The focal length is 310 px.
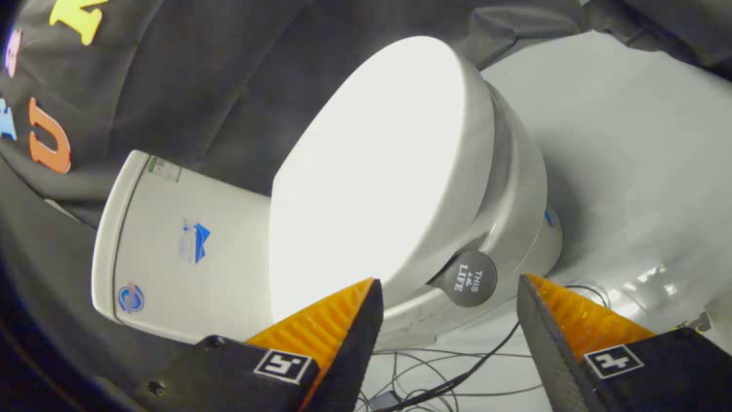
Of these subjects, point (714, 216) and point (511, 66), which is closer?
point (714, 216)

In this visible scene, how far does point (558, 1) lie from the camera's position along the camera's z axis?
53.0 centimetres

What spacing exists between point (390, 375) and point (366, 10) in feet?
3.681

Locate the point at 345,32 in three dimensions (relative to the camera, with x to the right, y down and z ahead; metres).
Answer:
(-0.094, -0.575, 0.792)

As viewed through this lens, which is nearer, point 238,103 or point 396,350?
point 396,350

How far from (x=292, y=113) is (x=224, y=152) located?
31.9 centimetres

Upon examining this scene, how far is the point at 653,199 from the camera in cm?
35.1

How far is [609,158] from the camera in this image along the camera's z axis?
434 millimetres

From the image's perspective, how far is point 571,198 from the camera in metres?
0.479

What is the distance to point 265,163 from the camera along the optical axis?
115.2 cm

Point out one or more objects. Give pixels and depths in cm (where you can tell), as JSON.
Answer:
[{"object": "cistern", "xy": [177, 251]}, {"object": "pale floor", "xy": [675, 164], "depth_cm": 32.4}]

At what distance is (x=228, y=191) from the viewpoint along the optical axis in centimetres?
60.4

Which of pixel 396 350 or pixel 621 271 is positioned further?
pixel 396 350

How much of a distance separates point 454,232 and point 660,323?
0.432 metres

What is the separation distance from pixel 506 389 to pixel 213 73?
3.816 feet

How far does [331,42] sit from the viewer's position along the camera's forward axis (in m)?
0.811

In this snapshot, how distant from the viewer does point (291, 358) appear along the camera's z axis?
0.270 ft

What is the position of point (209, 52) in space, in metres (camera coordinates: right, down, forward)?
(-0.514, -0.474, 0.739)
